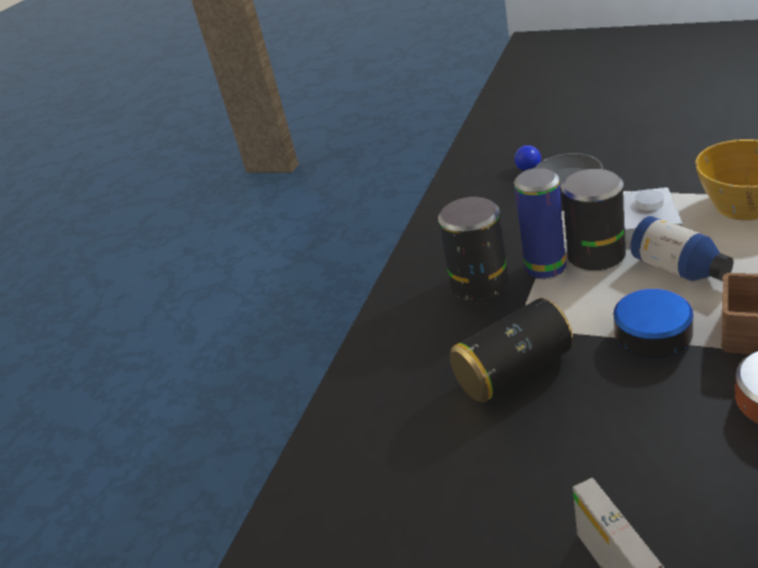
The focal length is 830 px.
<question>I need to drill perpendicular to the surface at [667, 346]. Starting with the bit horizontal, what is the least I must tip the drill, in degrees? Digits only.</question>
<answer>0</answer>
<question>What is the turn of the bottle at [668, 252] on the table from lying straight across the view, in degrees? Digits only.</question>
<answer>52</answer>
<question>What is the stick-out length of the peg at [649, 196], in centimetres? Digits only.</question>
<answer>1.1</answer>
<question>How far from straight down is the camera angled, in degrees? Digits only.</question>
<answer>55</answer>
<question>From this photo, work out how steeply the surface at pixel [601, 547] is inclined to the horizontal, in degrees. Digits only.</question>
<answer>90</answer>
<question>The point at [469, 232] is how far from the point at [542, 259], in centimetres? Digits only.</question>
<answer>11.1</answer>
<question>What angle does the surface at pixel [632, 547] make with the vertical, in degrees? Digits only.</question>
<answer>90</answer>
